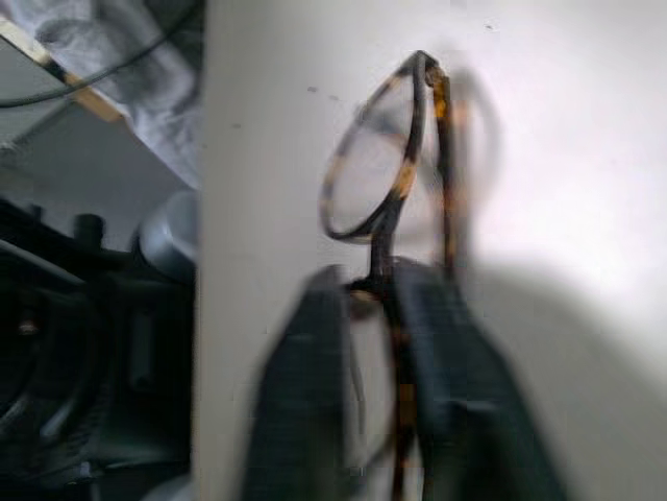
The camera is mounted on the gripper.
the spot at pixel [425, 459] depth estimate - 2.5 in.
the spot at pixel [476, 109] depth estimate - 5.1 in.
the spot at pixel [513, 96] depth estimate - 4.9 in.
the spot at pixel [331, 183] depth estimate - 5.9 in.
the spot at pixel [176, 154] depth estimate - 33.6 in.
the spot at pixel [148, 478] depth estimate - 10.4 in.
